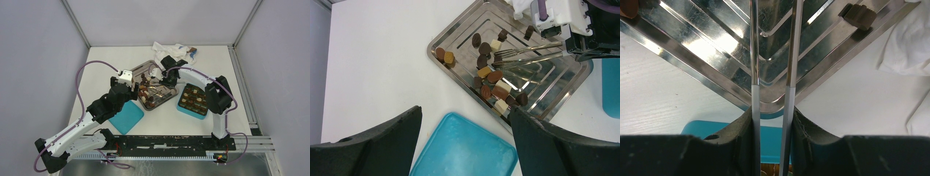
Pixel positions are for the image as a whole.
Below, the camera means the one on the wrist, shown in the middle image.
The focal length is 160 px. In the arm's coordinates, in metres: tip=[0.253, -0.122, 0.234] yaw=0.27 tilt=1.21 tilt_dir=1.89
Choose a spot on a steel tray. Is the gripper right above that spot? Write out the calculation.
Steel tray: at (533, 78)
Where the gripper would land: (479, 127)
Gap right in the picture ≈ 0.130 m
Gap up in the picture ≈ 0.110 m
Picture right, in the arm's axes = (cos(yaw), sin(yaw)) = (cos(0.27), sin(0.27)) = (0.964, 0.267)
Picture up, in the arm's axes = (-sin(yaw), cos(yaw)) = (-0.267, 0.964)
Move = gap right × picture right + gap up × picture up = 0.130 × (0.964, 0.267) + 0.110 × (-0.267, 0.964) = (0.096, 0.141) m
Target = tip + move = (0.253, -0.122) + (0.096, 0.141) = (0.349, 0.019) m
Length of the move = √(0.096² + 0.141²) = 0.171 m
Lined up (within 0.02 m)? 0.171 ≥ 0.02, so no
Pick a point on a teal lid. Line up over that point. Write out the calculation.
Teal lid: at (463, 154)
Where the gripper would land: (479, 127)
Gap right in the picture ≈ -0.037 m
Gap up in the picture ≈ -0.056 m
Picture right, in the arm's axes = (cos(yaw), sin(yaw)) = (cos(0.27), sin(0.27)) = (0.964, 0.267)
Picture up, in the arm's axes = (-sin(yaw), cos(yaw)) = (-0.267, 0.964)
Move = gap right × picture right + gap up × picture up = -0.037 × (0.964, 0.267) + (-0.056) × (-0.267, 0.964) = (-0.021, -0.064) m
Target = tip + move = (0.253, -0.122) + (-0.021, -0.064) = (0.232, -0.186) m
Length of the move = √((-0.021)² + (-0.064)²) = 0.067 m
Lined up already (within 0.02 m)? 0.067 ≥ 0.02, so no
